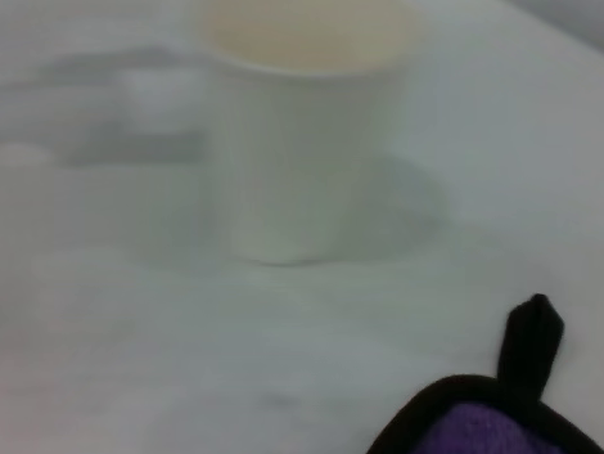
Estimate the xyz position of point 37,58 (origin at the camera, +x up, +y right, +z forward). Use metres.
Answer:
(0.083, -0.130, 0.390)

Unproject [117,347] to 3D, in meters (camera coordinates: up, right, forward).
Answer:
(-0.041, -0.062, 0.261)

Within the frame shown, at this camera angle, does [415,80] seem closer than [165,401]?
No

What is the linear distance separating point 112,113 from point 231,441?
0.595 feet

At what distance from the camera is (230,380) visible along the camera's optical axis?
254 millimetres

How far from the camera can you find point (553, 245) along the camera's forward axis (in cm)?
32.1

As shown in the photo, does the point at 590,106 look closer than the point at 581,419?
No

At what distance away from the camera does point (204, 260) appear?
0.293m

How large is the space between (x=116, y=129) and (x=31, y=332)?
4.65 inches

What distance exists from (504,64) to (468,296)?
0.604 ft

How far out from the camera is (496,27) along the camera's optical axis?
457mm

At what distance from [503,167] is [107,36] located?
21.3 cm

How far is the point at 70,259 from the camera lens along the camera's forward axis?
11.39 inches

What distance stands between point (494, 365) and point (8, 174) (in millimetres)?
206

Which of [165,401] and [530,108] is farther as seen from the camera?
[530,108]

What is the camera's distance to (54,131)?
346mm

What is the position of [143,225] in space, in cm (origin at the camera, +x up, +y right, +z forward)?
(0.0, -6.2, 30.5)

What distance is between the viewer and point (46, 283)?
28.0cm

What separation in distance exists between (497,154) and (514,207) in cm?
3.7

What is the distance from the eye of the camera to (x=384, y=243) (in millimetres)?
307

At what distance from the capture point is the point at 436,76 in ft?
1.346
